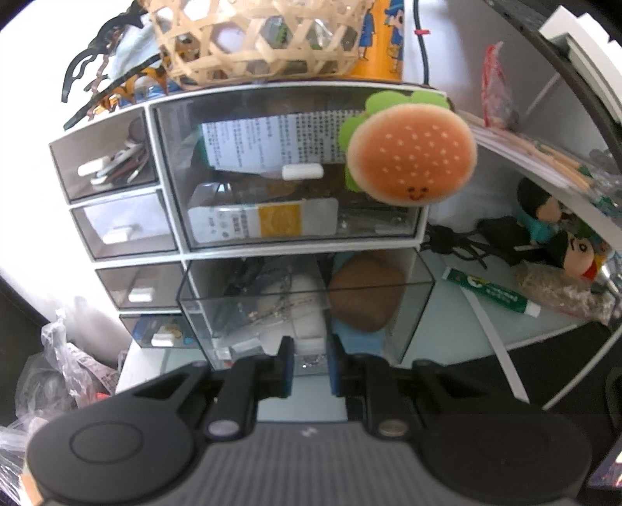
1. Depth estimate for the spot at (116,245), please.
15.2 centimetres.
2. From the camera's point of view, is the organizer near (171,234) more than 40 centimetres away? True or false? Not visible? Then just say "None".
False.
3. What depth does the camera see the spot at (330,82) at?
10.7 centimetres.
